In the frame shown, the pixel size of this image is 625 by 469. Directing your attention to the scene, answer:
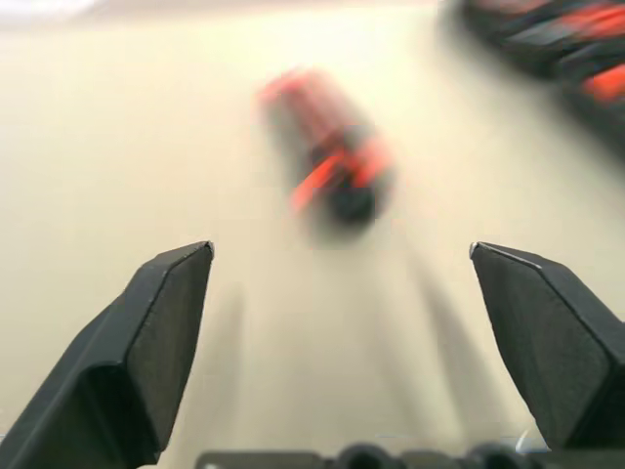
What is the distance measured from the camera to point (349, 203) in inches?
6.64

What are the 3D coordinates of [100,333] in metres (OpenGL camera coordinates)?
(-0.034, -0.016, -0.062)

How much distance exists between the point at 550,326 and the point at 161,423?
2.86 inches

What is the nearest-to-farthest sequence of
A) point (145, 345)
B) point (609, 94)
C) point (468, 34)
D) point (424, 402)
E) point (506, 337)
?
point (145, 345)
point (506, 337)
point (424, 402)
point (609, 94)
point (468, 34)

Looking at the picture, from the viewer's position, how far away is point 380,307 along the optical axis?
150 mm

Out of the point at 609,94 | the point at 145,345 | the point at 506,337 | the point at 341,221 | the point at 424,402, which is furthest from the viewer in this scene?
the point at 609,94

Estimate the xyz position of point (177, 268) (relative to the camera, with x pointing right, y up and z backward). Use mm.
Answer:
(-27, -6, -78)

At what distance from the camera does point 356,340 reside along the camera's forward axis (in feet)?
0.456

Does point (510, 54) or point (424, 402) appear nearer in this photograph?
point (424, 402)

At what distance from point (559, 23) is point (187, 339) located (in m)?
0.324

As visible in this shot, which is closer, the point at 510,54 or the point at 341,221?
the point at 341,221

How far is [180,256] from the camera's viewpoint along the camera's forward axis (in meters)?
0.084

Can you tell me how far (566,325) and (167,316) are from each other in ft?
0.234

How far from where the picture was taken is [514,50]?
0.250 metres

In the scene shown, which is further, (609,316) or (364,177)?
(364,177)

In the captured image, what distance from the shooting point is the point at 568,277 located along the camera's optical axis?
7.3 centimetres

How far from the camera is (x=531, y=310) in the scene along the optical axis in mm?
77

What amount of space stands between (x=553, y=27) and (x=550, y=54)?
44mm

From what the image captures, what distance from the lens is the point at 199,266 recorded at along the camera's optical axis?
0.095 m

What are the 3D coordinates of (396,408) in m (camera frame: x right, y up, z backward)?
(0.027, -0.056, -0.124)

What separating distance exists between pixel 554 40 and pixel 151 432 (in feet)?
1.039

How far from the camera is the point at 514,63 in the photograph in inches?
9.98

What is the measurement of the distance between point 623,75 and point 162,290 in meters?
0.276
